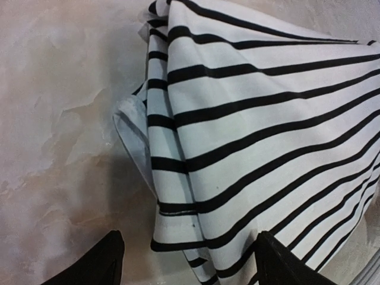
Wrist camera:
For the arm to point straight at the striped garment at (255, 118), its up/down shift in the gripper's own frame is 5 cm up.
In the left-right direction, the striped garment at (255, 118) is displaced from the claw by 4 cm right.
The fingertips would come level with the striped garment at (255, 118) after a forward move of 4 cm.
